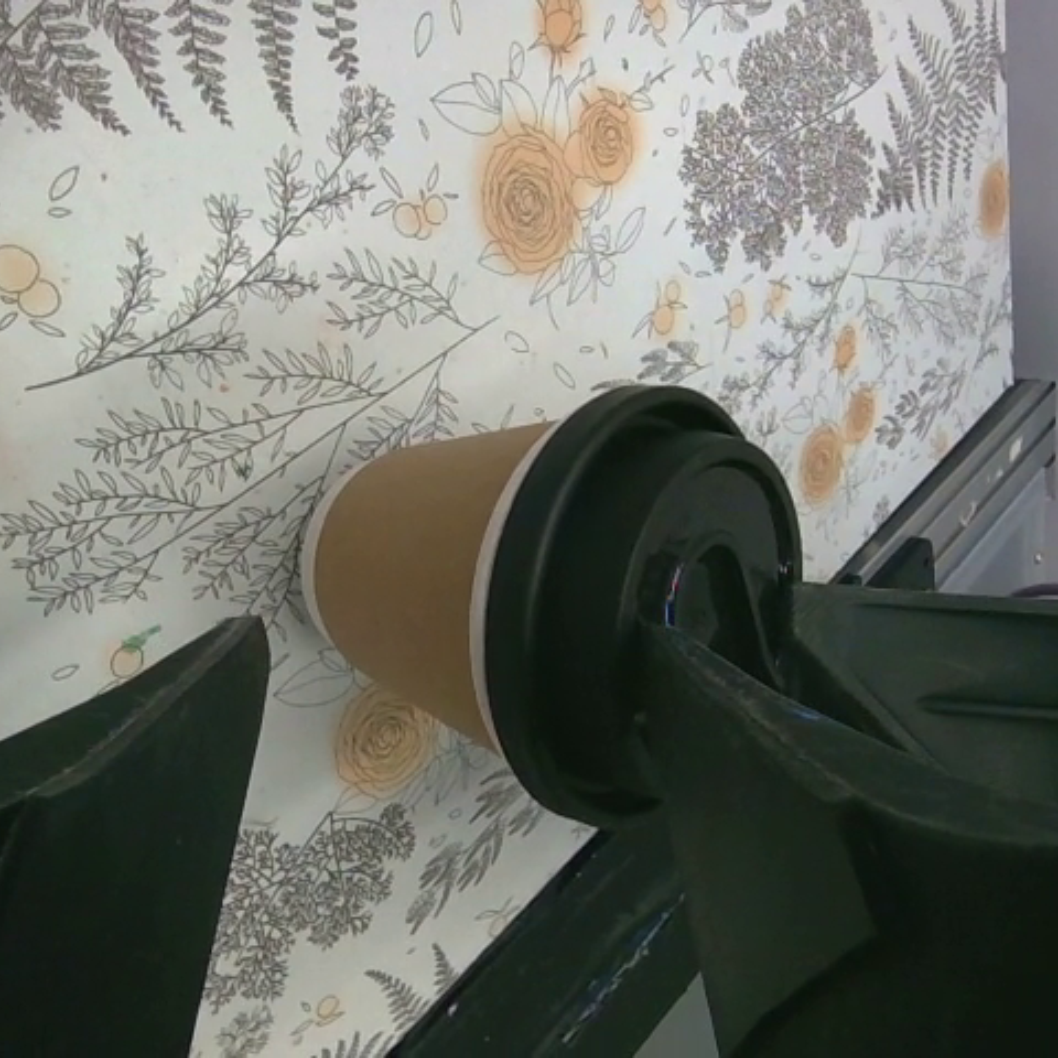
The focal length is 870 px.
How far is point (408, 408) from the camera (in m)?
0.254
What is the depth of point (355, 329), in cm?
23.8
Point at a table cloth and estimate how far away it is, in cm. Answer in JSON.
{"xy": [131, 265], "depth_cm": 19.8}
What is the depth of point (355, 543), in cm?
20.2
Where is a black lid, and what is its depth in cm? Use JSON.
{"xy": [649, 516], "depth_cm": 14.4}
